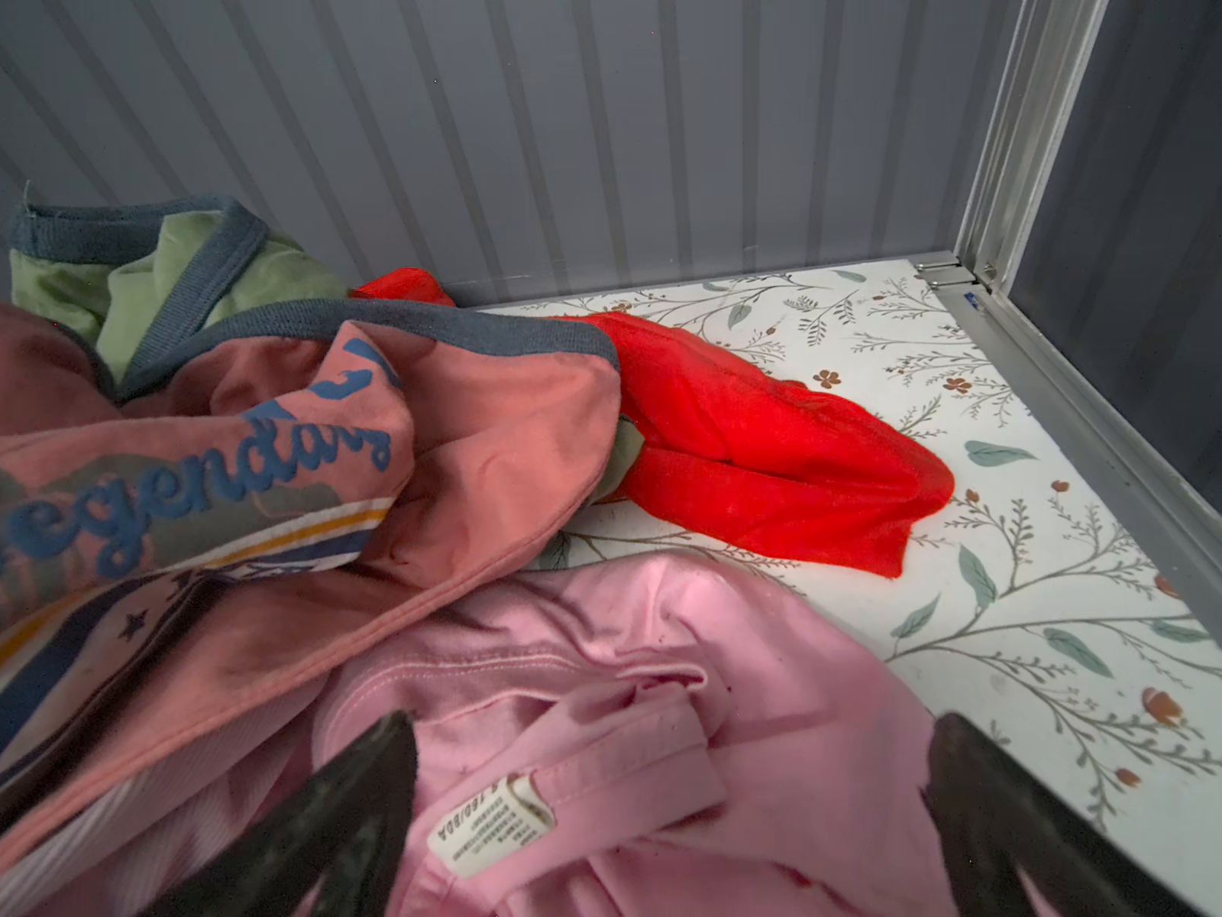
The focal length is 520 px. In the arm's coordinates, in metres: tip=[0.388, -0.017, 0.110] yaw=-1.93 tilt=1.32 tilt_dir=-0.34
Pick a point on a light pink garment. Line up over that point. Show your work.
Light pink garment: at (663, 750)
Where the gripper would land: (688, 840)
Offset right in the image: about -0.005 m
Offset up in the image: about 0.016 m
Image right, in the arm's axes = (cos(yaw), sin(yaw)) = (cos(-1.93), sin(-1.93)) = (-0.352, -0.936)
Image up, in the arm's axes = (-sin(yaw), cos(yaw)) = (0.936, -0.352)
Move = offset right * image right + offset up * image up = -0.005 * (-0.352, -0.936) + 0.016 * (0.936, -0.352) = (0.017, -0.001) m
Goal = tip + move = (0.388, -0.017) + (0.017, -0.001) = (0.405, -0.018) m
Distance to move = sqrt(0.017^2 + (-0.001)^2) = 0.017 m
Lined up before moving (within 0.02 m)? 0.017 < 0.02, so yes
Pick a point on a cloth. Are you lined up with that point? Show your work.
Cloth: at (316, 434)
Where the gripper would land: (688, 840)
Offset right in the image: about -0.099 m
Offset up in the image: about 0.076 m
Image right, in the arm's axes = (cos(yaw), sin(yaw)) = (cos(-1.93), sin(-1.93)) = (-0.352, -0.936)
Image up, in the arm's axes = (-sin(yaw), cos(yaw)) = (0.936, -0.352)
Move = offset right * image right + offset up * image up = -0.099 * (-0.352, -0.936) + 0.076 * (0.936, -0.352) = (0.106, 0.066) m
Goal = tip + move = (0.388, -0.017) + (0.106, 0.066) = (0.494, 0.049) m
Distance to move = sqrt(0.106^2 + 0.066^2) = 0.125 m
Lined up (within 0.02 m)? 0.125 >= 0.02, so no
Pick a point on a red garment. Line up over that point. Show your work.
Red garment: at (418, 281)
Where the gripper would land: (688, 840)
Offset right in the image: about -0.187 m
Offset up in the image: about 0.324 m
Image right, in the arm's axes = (cos(yaw), sin(yaw)) = (cos(-1.93), sin(-1.93)) = (-0.352, -0.936)
Image up, in the arm's axes = (-sin(yaw), cos(yaw)) = (0.936, -0.352)
Move = offset right * image right + offset up * image up = -0.187 * (-0.352, -0.936) + 0.324 * (0.936, -0.352) = (0.369, 0.061) m
Goal = tip + move = (0.388, -0.017) + (0.369, 0.061) = (0.757, 0.044) m
Distance to move = sqrt(0.369^2 + 0.061^2) = 0.374 m
Lined up before moving (within 0.02 m)? 0.374 >= 0.02, so no
